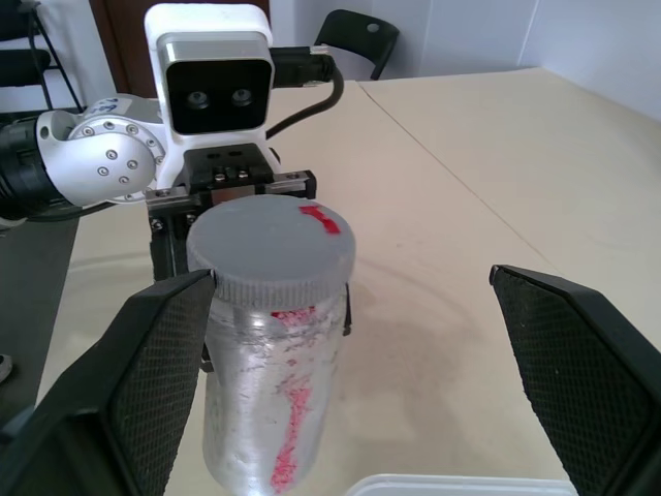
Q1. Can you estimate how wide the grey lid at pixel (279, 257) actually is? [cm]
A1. 4.7 cm.

